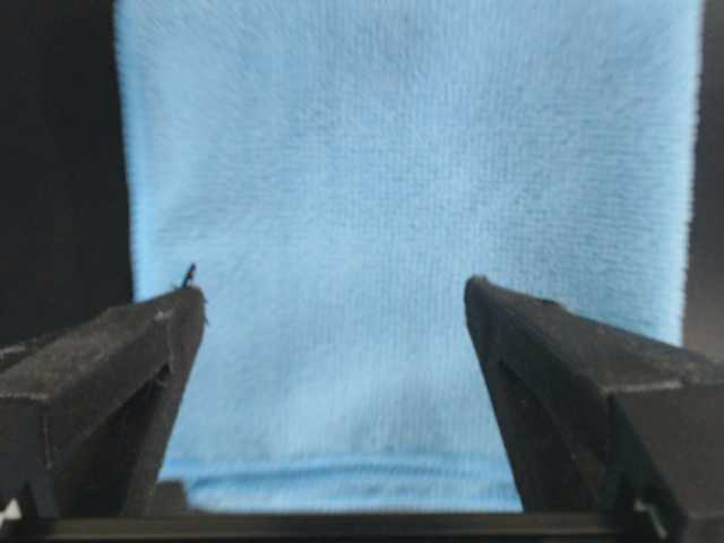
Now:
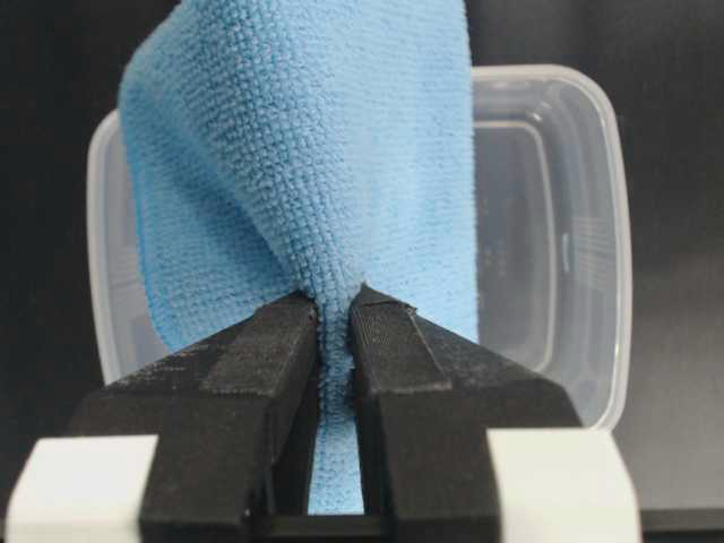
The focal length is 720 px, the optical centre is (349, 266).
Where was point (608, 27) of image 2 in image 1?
out of view
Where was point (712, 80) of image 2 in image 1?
out of view
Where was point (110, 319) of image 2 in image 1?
out of view
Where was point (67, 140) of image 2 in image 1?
out of view
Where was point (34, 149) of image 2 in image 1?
out of view
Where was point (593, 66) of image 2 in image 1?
out of view
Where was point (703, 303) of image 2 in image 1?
out of view
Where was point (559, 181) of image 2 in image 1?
out of view
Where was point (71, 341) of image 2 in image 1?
out of view
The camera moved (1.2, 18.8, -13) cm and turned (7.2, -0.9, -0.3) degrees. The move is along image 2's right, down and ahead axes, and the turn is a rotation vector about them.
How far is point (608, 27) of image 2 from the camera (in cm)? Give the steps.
Match in image 1: out of view, so can't triangulate
Depth by eye: about 31.9 cm
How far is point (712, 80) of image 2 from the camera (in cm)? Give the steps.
Match in image 1: out of view, so can't triangulate
Depth by eye: about 31.7 cm
